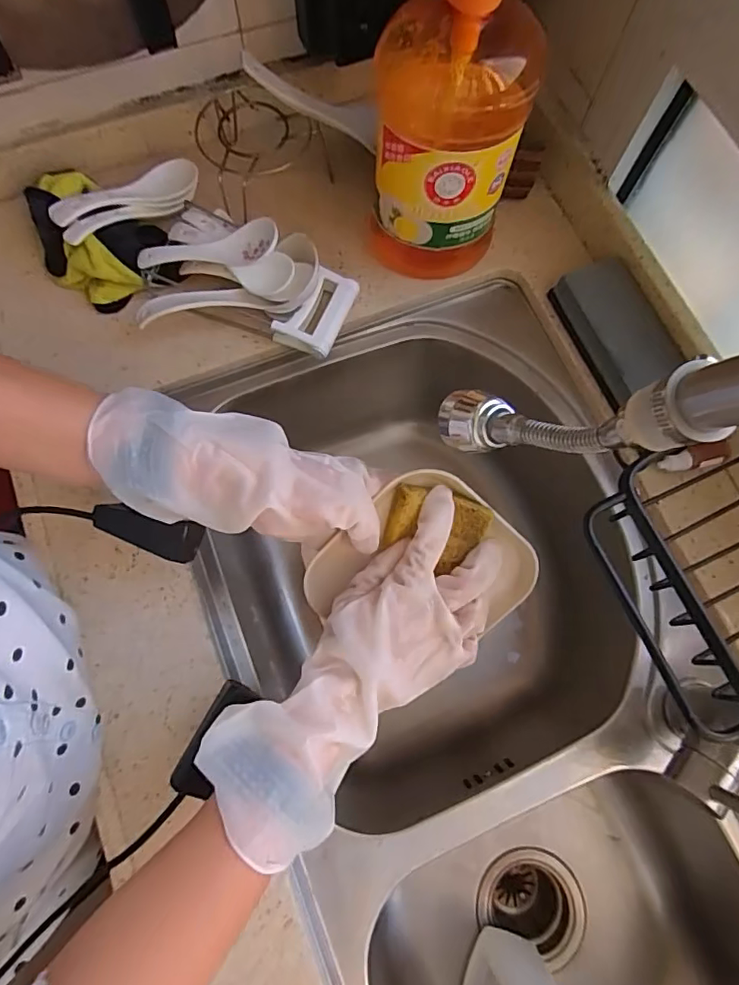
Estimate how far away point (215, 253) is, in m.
0.445
